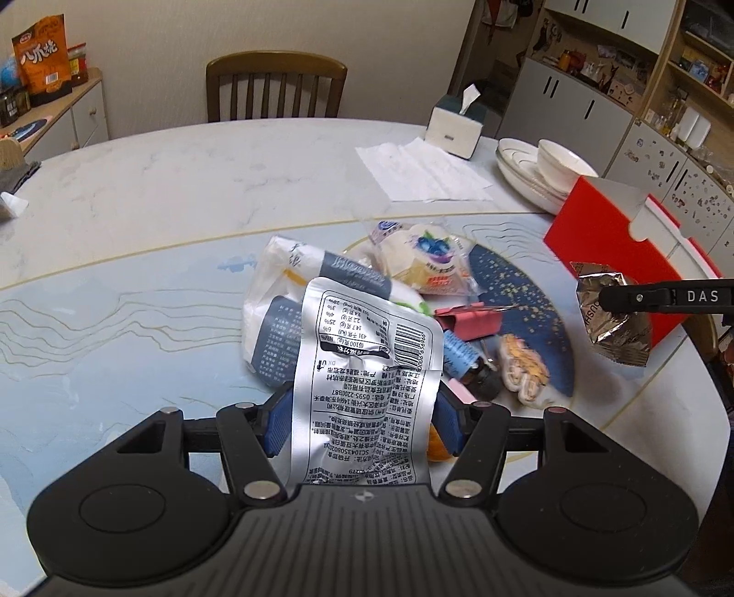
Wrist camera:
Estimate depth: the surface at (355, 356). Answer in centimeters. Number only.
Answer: 13.7
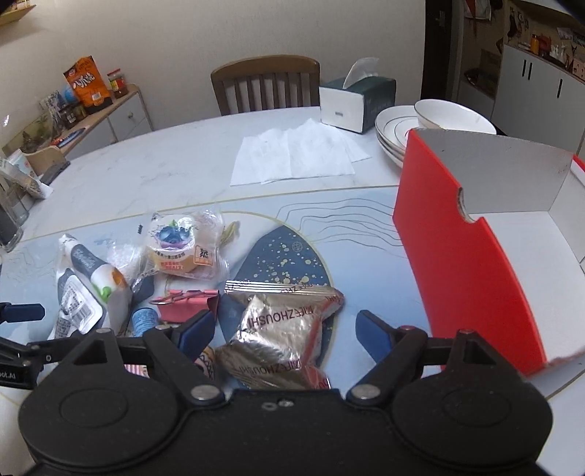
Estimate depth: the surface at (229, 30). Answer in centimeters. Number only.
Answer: 80.5
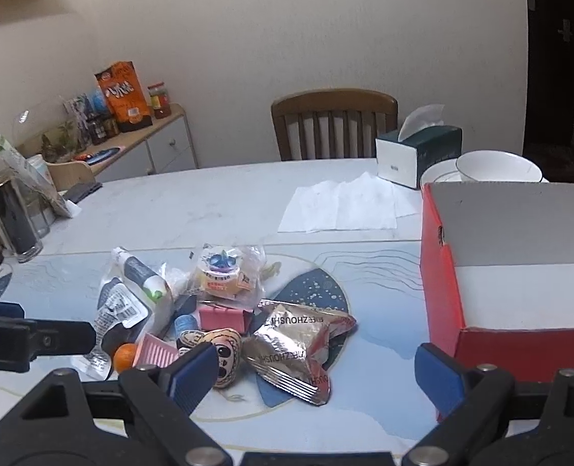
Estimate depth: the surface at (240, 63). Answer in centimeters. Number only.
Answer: 126.8
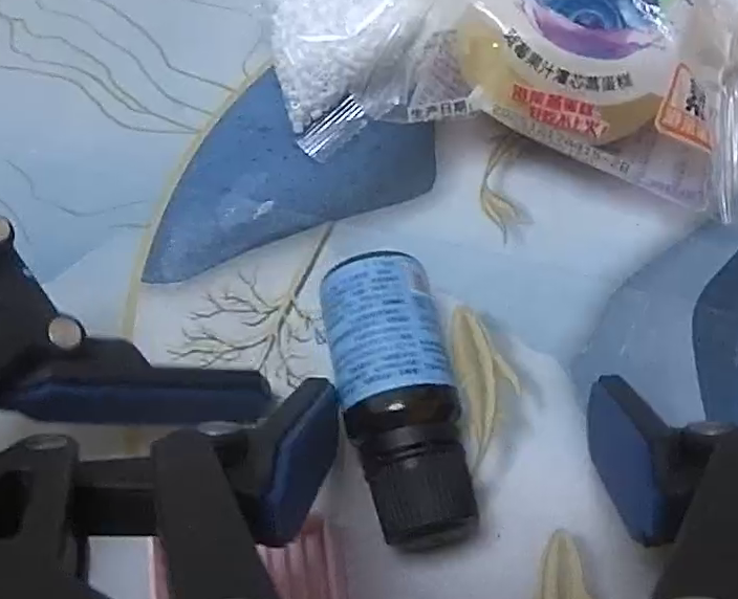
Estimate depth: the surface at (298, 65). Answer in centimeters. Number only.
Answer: 20.7
